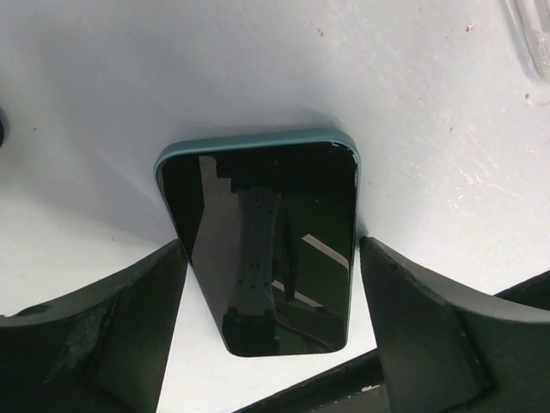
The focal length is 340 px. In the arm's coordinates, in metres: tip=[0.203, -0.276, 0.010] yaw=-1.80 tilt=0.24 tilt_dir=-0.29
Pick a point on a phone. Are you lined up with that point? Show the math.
Phone: at (258, 232)
Where the gripper would land: (273, 249)
Offset right in the image ≈ -0.006 m
Offset up in the image ≈ 0.014 m
Image right, in the arm's axes = (cos(yaw), sin(yaw)) = (cos(-1.80), sin(-1.80)) = (-0.227, -0.974)
Image up, in the arm's axes = (-sin(yaw), cos(yaw)) = (0.974, -0.227)
Move = offset right × image right + offset up × image up = -0.006 × (-0.227, -0.974) + 0.014 × (0.974, -0.227) = (0.015, 0.003) m
New position = tip + move = (0.203, -0.276) + (0.015, 0.003) = (0.218, -0.273) m
Distance to move = √(0.015² + 0.003²) = 0.015 m
Lined up (within 0.02 m)? 0.015 < 0.02, so yes
